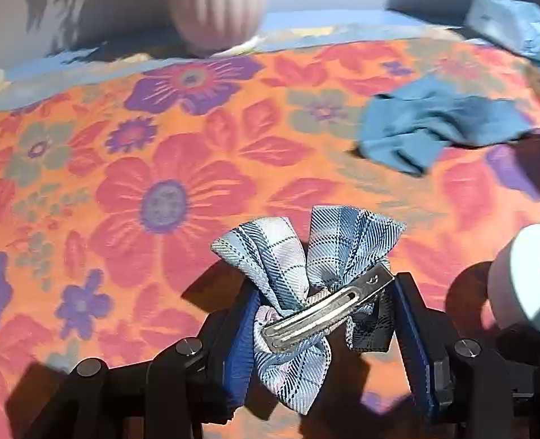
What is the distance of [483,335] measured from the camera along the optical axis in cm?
12.9

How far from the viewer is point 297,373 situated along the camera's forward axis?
106mm

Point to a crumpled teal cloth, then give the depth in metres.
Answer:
[435,131], 0.205 metres

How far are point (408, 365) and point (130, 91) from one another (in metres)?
0.278

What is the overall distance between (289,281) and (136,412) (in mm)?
64

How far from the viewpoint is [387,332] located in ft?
0.376

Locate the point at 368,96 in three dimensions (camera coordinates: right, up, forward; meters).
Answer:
(0.074, 0.095, 0.246)

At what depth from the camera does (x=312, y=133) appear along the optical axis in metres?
0.218

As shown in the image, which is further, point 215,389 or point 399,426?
point 399,426

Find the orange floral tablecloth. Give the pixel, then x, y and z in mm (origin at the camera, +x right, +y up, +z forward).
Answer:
(48,165), at (-160, 34, 210)

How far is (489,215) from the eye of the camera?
6.69 inches

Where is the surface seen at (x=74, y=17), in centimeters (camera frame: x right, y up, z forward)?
(-26.7, 24.7, 34.1)

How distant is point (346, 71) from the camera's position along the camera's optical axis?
10.66 inches

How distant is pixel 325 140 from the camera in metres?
0.214

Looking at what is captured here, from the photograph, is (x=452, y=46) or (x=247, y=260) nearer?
(x=247, y=260)

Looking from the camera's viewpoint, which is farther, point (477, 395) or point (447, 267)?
point (447, 267)

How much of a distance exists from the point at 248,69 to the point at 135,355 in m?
0.233

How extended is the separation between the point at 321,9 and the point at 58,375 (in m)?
0.476

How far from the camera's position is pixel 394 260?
0.158 metres
